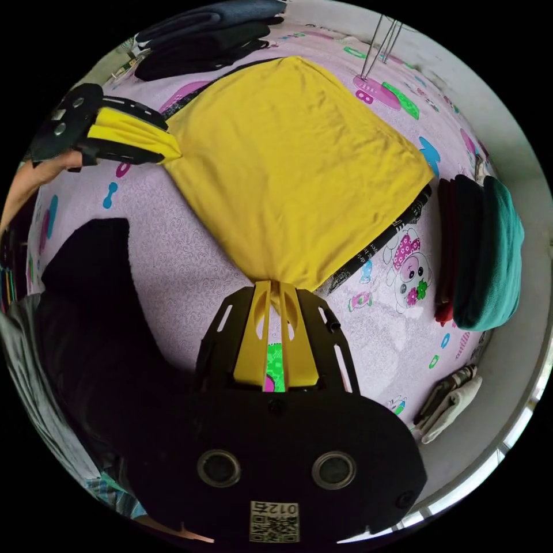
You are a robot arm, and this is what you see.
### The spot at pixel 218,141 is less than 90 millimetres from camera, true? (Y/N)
N.

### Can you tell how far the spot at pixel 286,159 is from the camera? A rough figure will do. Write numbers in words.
One hundred forty-four millimetres.

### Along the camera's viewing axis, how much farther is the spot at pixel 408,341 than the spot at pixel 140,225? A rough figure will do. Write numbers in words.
Fifty-six millimetres.

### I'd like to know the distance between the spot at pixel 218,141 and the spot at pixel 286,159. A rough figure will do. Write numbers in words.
Eighty millimetres.

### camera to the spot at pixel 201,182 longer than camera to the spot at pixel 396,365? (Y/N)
N.

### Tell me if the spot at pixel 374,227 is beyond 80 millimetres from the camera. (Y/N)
Y.

